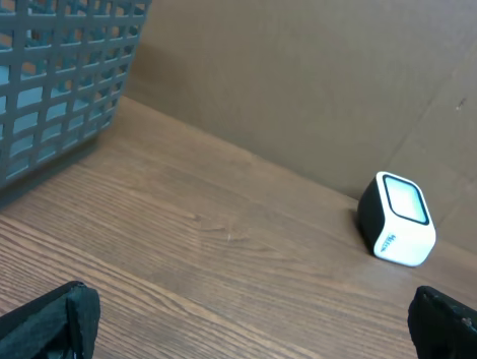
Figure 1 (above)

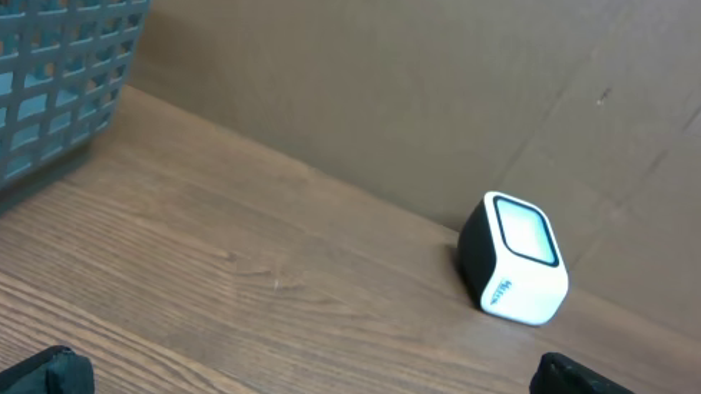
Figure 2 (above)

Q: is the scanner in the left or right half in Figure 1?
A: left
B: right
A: B
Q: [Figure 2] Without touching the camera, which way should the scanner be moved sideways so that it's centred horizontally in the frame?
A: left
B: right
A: A
